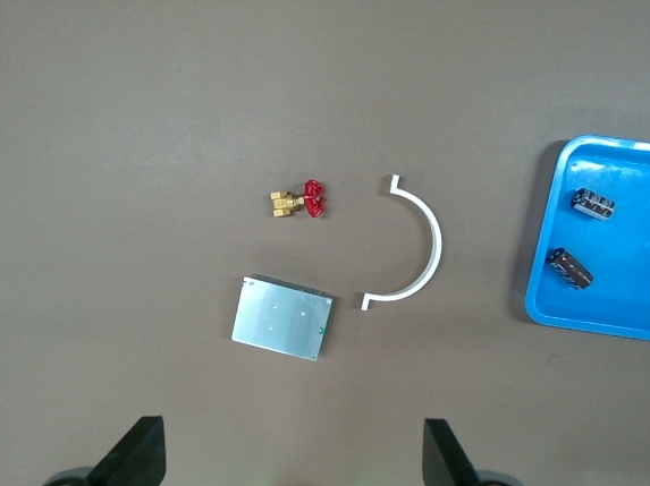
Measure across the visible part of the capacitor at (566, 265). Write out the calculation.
True span ≈ 7.1 cm
Edges: (550, 251), (588, 286)
Span in the image = √((588 - 550)² + (286 - 251)²) = 52 px
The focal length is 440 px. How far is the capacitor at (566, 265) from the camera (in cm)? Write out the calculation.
Distance from the camera = focal length · true span / span in the image = 440 · 7.1 / 52 = 60.1 cm
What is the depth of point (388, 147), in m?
0.62
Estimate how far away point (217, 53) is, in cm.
60.7
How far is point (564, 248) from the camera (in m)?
0.63
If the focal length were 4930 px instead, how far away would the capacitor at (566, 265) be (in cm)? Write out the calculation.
Distance from the camera = focal length · true span / span in the image = 4930 · 7.1 / 52 = 673.1 cm
